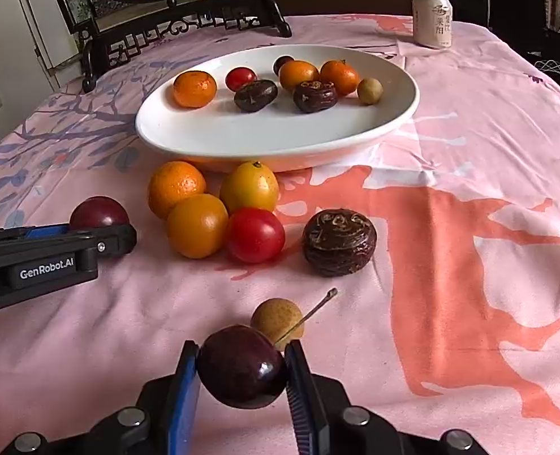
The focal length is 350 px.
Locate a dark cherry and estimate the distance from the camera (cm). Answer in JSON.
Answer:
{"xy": [242, 369], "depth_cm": 10.1}

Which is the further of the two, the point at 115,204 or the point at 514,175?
the point at 514,175

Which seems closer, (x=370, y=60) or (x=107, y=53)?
(x=370, y=60)

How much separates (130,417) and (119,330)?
0.116m

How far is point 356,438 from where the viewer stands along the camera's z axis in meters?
0.067

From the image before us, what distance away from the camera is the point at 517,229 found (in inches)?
7.08

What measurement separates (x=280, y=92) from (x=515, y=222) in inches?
9.98

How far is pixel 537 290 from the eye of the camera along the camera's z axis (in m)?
0.154

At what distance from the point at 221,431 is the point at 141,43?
686 millimetres

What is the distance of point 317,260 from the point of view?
177 millimetres

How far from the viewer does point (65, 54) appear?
127.6 centimetres

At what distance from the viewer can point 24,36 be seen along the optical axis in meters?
1.047

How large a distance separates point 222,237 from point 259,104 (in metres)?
0.170

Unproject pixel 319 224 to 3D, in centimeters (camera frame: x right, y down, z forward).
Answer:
(2.1, -0.2, 18.4)

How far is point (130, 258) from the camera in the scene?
0.211 meters

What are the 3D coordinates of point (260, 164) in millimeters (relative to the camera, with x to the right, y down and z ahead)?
(-11, -38, 208)

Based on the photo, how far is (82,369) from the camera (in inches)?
6.01

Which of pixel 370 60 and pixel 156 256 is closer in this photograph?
pixel 156 256
